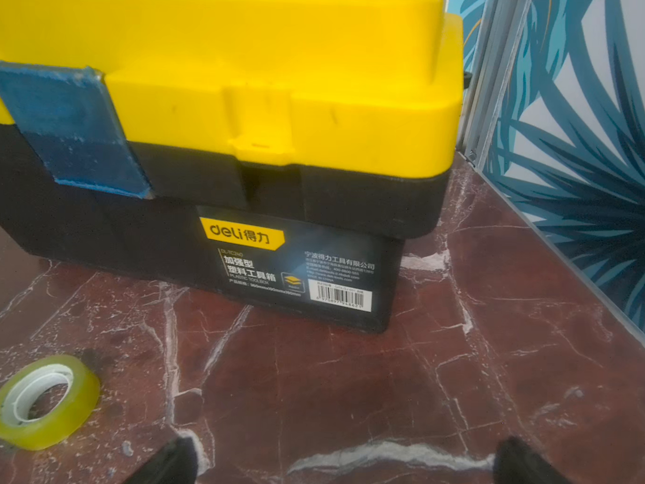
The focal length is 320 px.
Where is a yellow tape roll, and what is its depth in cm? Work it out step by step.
Position in the image: (57, 369)
Edge pixels: (14, 375), (71, 432)
Size in pixels = sqrt((71 - 14)^2 + (432 - 375)^2) = 81 px
Real size: about 5.1 cm
Distance from the camera = focal length * real size / size in pixels = 320 * 5.1 / 81 = 20.1 cm
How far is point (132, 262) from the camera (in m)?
0.248
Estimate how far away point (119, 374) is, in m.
0.215
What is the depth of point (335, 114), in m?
0.115
